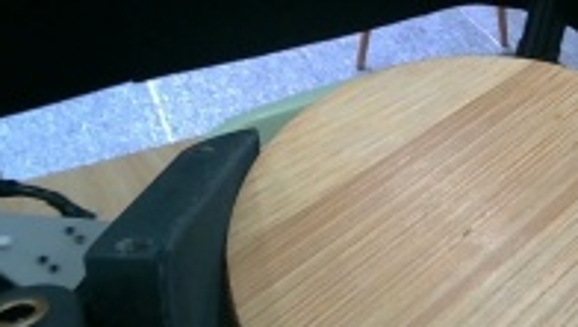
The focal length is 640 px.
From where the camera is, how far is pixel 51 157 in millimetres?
1596

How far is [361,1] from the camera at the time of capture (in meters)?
1.49

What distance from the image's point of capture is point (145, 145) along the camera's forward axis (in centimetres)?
163.5

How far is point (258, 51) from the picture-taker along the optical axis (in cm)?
145.7

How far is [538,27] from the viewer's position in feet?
5.19

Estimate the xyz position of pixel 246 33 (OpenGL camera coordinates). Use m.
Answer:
(-0.085, 0.281, -1.419)

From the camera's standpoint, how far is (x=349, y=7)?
148.6cm

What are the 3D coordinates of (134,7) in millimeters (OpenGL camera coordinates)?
(-285, 299, -1289)

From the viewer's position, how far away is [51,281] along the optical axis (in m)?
0.36

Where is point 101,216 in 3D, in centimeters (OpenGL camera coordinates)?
(-14.7, -4.2, -56.3)

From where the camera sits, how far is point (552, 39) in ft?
5.24

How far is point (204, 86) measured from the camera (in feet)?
5.94
